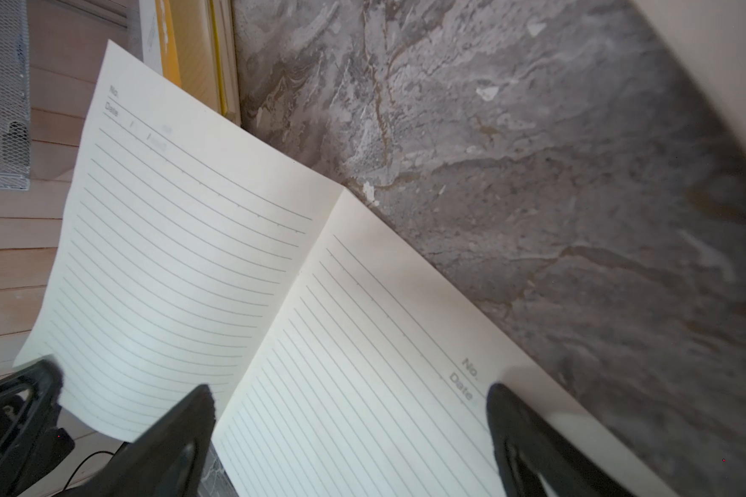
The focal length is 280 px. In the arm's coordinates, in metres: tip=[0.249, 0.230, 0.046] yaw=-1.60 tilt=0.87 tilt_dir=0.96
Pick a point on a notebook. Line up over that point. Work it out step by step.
Notebook: at (232, 277)
Where the gripper would land: (416, 366)
Offset right in the image ≈ -0.093 m
Offset up in the image ≈ 0.029 m
Image right, in the arm's axes = (cos(yaw), sin(yaw)) = (cos(-1.60), sin(-1.60)) = (-0.029, -1.000)
Image up, in the arm's axes = (-sin(yaw), cos(yaw)) = (1.000, -0.029)
Move = offset right · image right + offset up · image up = -0.093 · (-0.029, -1.000) + 0.029 · (1.000, -0.029) = (0.032, 0.092) m
Goal = tip + move = (0.249, 0.230) + (0.032, 0.092) = (0.281, 0.322) m
Distance to move = √(0.032² + 0.092²) = 0.097 m
Lined up already (within 0.02 m)? 0.097 ≥ 0.02, so no
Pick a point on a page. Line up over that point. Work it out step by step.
Page: at (196, 215)
Where the gripper would land: (416, 366)
Offset right in the image ≈ -0.094 m
Offset up in the image ≈ 0.060 m
Image right, in the arm's axes = (cos(yaw), sin(yaw)) = (cos(-1.60), sin(-1.60)) = (-0.029, -1.000)
Image up, in the arm's axes = (-sin(yaw), cos(yaw)) = (1.000, -0.029)
Move = offset right · image right + offset up · image up = -0.094 · (-0.029, -1.000) + 0.060 · (1.000, -0.029) = (0.063, 0.092) m
Goal = tip + move = (0.249, 0.230) + (0.063, 0.092) = (0.312, 0.322) m
Distance to move = √(0.063² + 0.092²) = 0.112 m
Lined up already (within 0.02 m)? 0.112 ≥ 0.02, so no
